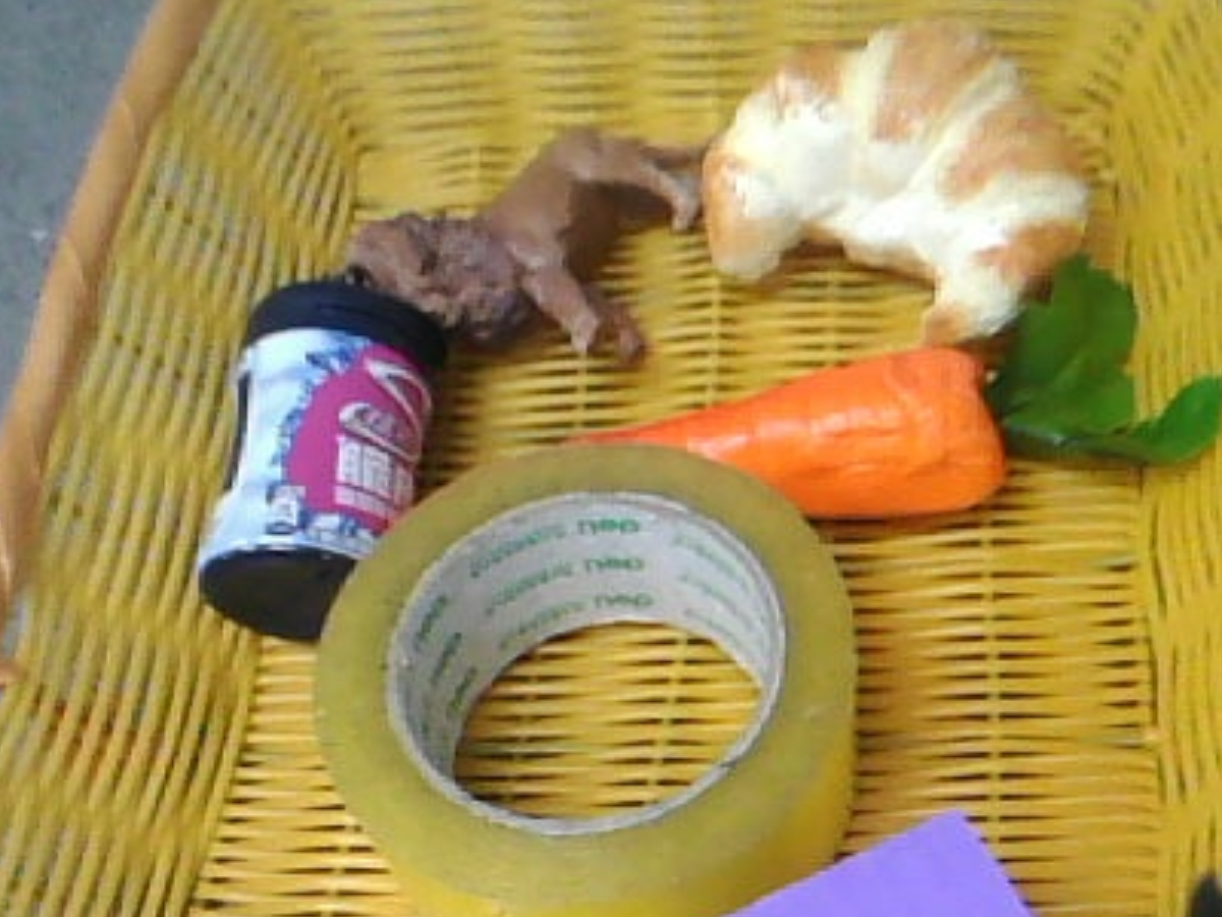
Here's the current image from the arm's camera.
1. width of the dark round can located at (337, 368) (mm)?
39
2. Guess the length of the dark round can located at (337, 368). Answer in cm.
8
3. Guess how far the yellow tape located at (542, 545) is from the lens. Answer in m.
0.33
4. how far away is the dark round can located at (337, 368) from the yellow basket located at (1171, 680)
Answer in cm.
20
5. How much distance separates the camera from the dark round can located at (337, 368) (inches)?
14
